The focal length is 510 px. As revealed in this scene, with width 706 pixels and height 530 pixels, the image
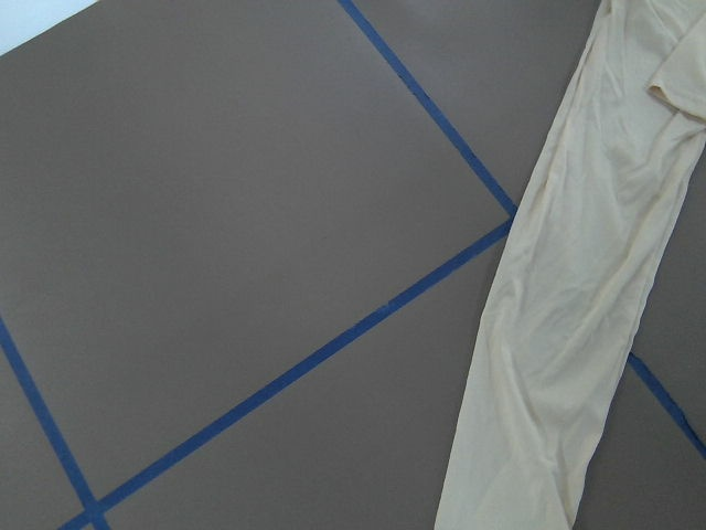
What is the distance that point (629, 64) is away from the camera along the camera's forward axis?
44.5cm

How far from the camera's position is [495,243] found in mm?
413

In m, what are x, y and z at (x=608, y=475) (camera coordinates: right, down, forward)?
(0.185, 0.150, 0.372)

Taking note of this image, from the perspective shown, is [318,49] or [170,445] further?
[318,49]

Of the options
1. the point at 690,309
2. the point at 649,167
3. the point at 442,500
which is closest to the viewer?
the point at 442,500

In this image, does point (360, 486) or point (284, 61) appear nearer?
point (360, 486)

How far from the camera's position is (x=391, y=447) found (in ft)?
1.248

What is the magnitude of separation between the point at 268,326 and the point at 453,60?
27.9 cm

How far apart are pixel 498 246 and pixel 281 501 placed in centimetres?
25.4

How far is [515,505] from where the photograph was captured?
0.366 meters

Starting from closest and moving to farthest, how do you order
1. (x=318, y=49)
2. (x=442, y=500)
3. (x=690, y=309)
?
(x=442, y=500) < (x=690, y=309) < (x=318, y=49)

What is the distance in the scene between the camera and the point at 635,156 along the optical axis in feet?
1.396

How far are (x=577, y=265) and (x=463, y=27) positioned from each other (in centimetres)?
23.2

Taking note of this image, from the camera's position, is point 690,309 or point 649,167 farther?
point 649,167

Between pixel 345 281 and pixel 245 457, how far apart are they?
15.2cm

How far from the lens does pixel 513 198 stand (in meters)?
0.420

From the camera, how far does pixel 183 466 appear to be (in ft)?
1.248

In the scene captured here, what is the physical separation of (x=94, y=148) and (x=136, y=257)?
0.350ft

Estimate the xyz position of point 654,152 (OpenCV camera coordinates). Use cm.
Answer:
(25.0, -9.6, 42.6)

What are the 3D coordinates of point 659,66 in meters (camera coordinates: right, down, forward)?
(0.265, -0.175, 0.443)

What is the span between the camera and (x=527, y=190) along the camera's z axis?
417mm

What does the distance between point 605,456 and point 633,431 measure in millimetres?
29

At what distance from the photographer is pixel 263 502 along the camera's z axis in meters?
0.373
